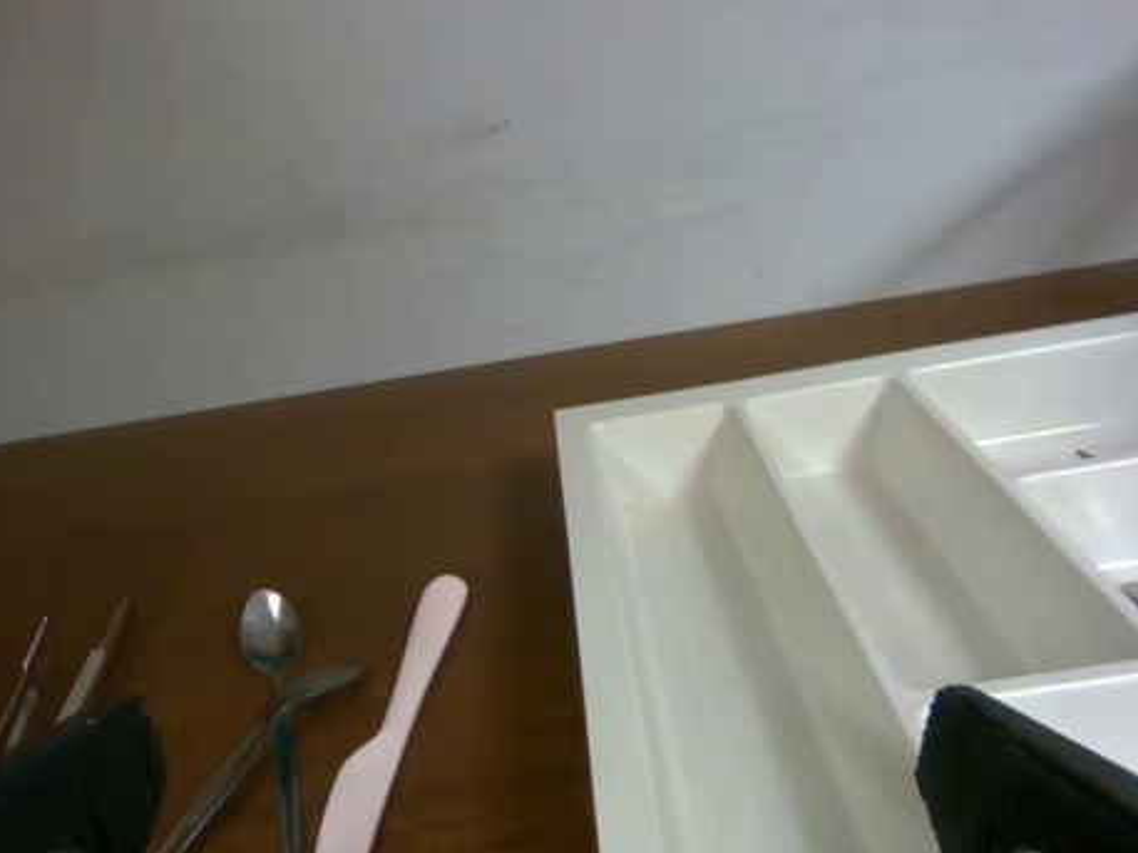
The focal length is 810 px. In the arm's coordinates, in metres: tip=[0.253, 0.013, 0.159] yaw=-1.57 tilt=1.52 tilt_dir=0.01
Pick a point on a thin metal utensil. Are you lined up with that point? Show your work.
Thin metal utensil: pixel (331, 680)
Spot straight below the gripper: below the image
Error right in the image ≈ -0.122 m
Error up in the image ≈ 0.190 m
Image right, in the arm's axes = (cos(yaw), sin(yaw)) = (cos(-1.57), sin(-1.57)) = (0.001, -1.000)
Image up, in the arm's axes = (-sin(yaw), cos(yaw)) = (1.000, 0.001)
Move = error right × image right + error up × image up = -0.122 × (0.001, -1.000) + 0.190 × (1.000, 0.001) = (0.190, 0.122) m
Target = tip + move = (0.253, 0.013) + (0.190, 0.122) = (0.443, 0.135) m
Distance to move = √(0.190² + 0.122²) = 0.226 m
Lined up (within 0.02 m)? 0.226 ≥ 0.02, so no
